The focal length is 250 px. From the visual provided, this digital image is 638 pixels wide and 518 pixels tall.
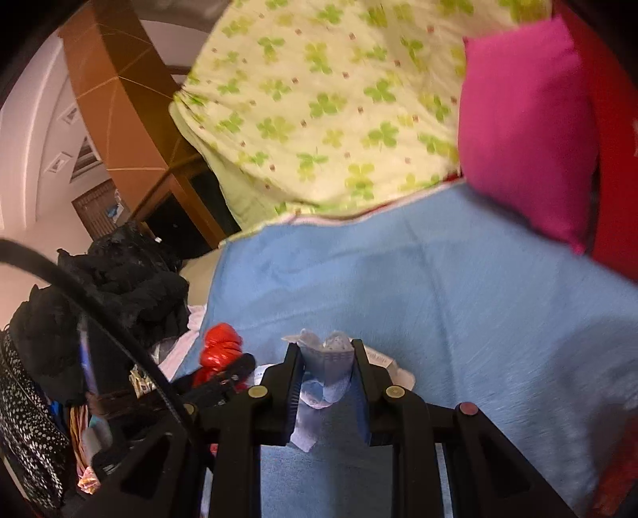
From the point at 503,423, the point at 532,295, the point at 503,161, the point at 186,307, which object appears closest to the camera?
the point at 503,423

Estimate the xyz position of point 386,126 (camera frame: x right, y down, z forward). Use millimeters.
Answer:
(201, -487, 643)

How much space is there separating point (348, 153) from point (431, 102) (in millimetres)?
325

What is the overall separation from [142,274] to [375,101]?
0.934 metres

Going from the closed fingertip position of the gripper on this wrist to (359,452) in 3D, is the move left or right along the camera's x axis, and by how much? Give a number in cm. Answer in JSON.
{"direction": "right", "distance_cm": 3.2}

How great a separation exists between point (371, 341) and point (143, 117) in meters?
1.114

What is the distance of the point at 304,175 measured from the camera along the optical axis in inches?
28.18

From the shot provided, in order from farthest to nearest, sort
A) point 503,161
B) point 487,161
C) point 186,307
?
1. point 186,307
2. point 487,161
3. point 503,161

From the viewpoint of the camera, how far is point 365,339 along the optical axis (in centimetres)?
28.8

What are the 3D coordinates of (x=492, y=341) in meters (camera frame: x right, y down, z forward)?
(0.165, 0.059, 0.191)

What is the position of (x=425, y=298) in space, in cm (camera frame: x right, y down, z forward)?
(12.6, 2.2, 28.3)

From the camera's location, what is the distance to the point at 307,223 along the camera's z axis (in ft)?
2.015

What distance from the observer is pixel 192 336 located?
0.580m

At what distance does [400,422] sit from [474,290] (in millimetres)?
245

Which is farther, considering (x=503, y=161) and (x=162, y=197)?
(x=162, y=197)

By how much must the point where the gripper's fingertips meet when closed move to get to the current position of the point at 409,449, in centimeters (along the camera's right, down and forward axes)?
(2.1, 0.7, -8.0)

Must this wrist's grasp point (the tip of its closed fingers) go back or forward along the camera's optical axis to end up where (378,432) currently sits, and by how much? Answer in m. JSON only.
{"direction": "back", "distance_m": 0.068}

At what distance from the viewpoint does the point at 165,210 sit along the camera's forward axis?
2.793 ft

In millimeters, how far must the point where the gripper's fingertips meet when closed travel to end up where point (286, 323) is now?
276

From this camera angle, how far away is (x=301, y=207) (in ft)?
2.555

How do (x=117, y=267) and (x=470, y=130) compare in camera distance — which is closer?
(x=470, y=130)

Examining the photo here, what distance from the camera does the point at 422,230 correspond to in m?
0.407

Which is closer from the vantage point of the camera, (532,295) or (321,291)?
(532,295)

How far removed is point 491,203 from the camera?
0.374 metres

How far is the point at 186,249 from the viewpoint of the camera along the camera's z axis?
0.963 meters

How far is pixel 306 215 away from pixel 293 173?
7.59 inches

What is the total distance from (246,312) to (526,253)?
50.9 cm
